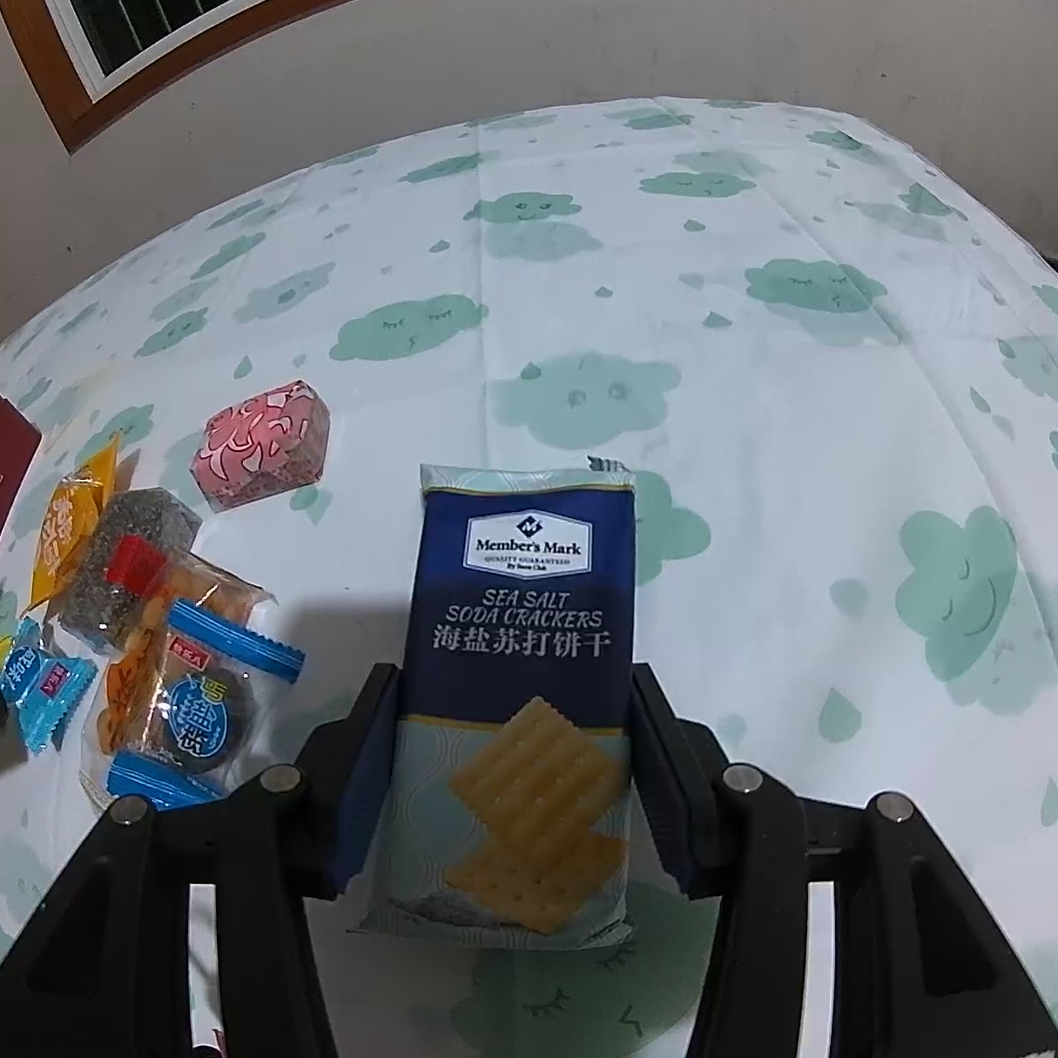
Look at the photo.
> Quick check: width of the cracker packet at (x=507, y=813)? Round it.
Approx. 0.04 m.
> Ranking the cracker packet at (x=507, y=813) and the pink block at (x=259, y=448) by distance from the camera, which comes out farther?
The pink block.
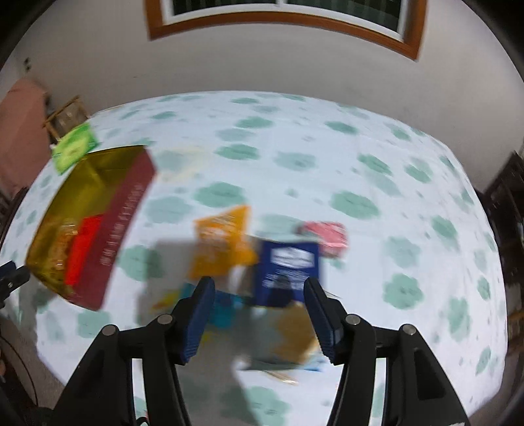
> Quick check: width of the dark blue soda cracker pack at (x=284, y=265)? Round it.
Approx. 0.05 m.
> Ranking the dark blue soda cracker pack at (x=284, y=265) and the red snack packet at (x=331, y=234) by distance from the camera, which comes out farther?
The red snack packet.
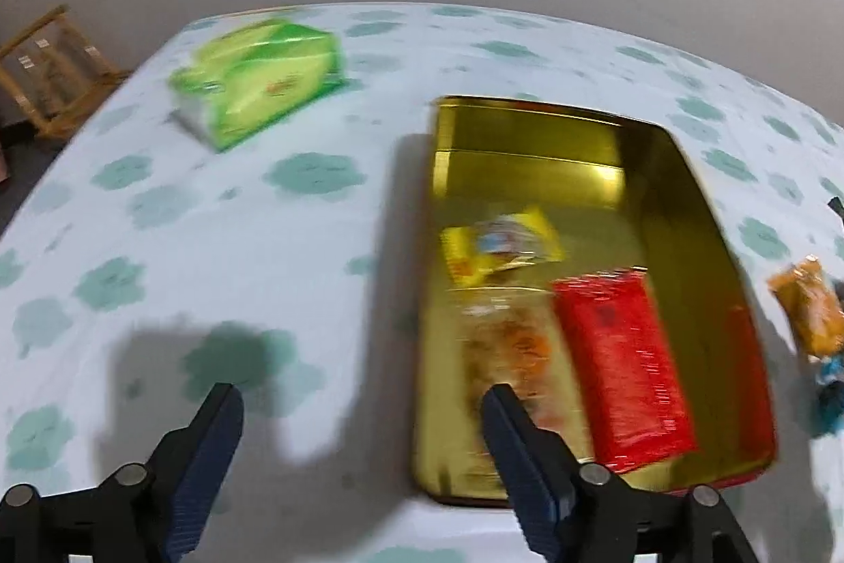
> Quick check: width of the small yellow packet at (x=483, y=250)? Round it.
Approx. 0.03 m.
> Ranking the small yellow packet at (x=483, y=250) and the red packet at (x=638, y=413) by distance from the camera, which comes out farther?
The small yellow packet.
